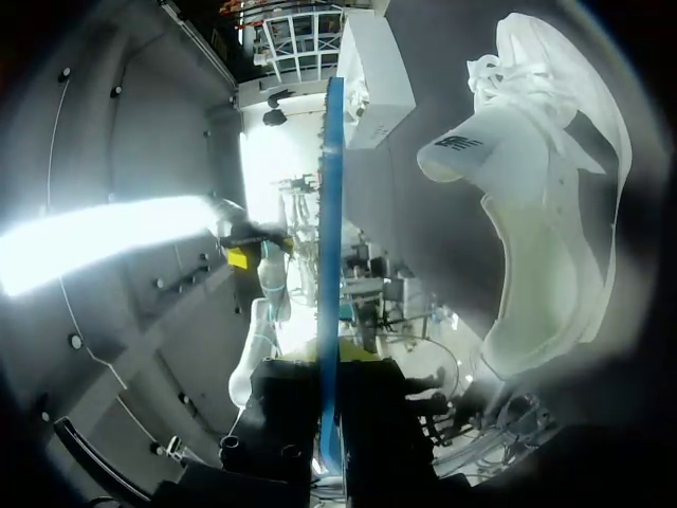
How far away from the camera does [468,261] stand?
30.6 cm

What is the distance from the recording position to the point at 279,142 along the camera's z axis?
4179 millimetres

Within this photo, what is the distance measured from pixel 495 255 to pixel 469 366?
1.669 m

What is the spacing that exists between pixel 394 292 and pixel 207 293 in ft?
8.425

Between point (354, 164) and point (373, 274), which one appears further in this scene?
point (373, 274)

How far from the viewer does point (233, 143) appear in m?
3.973

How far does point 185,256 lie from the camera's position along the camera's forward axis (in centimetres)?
280.1

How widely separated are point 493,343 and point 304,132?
4884 mm

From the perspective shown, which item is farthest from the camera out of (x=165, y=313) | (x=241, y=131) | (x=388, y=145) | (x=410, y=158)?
(x=241, y=131)

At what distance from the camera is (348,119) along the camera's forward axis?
60.1cm

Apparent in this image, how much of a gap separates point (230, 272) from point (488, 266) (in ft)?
13.512

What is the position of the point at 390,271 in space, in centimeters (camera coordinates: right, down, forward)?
(68.3, 16.8, 249.2)

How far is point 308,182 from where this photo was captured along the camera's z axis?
5.915 feet

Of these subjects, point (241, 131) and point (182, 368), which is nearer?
point (182, 368)

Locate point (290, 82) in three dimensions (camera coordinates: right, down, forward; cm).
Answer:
(-88.0, -378.1, 369.5)

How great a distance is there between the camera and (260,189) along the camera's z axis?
4.342 m

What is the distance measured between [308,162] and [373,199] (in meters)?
3.871

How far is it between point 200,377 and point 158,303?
125.5cm

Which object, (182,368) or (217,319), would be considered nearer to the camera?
(182,368)

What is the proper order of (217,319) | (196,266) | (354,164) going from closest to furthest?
(354,164) < (196,266) < (217,319)

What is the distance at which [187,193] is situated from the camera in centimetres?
296.8

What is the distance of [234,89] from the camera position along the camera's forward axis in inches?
144.55

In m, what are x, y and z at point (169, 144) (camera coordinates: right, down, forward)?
(-2.356, -1.641, 2.326)
